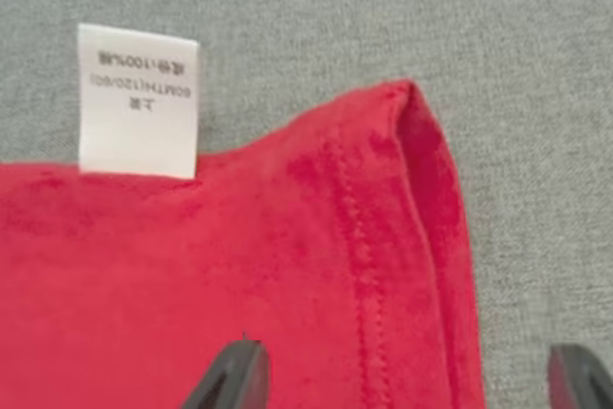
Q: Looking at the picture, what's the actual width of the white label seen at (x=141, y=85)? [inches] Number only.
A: 1.0
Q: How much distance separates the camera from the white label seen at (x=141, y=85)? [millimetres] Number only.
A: 158
